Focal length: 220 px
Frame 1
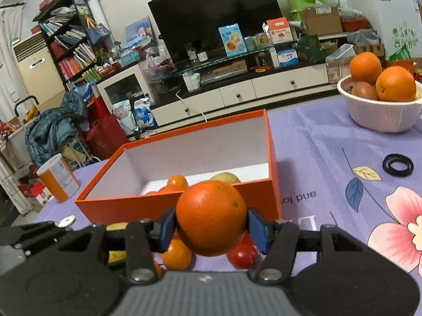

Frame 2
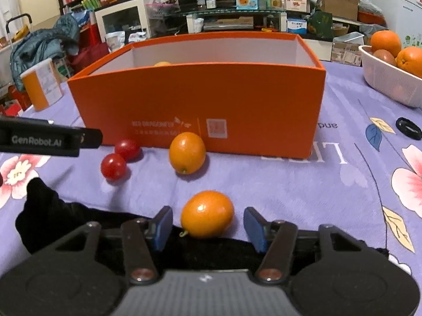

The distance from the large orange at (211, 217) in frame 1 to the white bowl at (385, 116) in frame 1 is 36.6 centimetres.
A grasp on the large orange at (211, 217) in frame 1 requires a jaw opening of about 4.4 centimetres.
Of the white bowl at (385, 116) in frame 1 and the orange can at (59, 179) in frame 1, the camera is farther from the orange can.
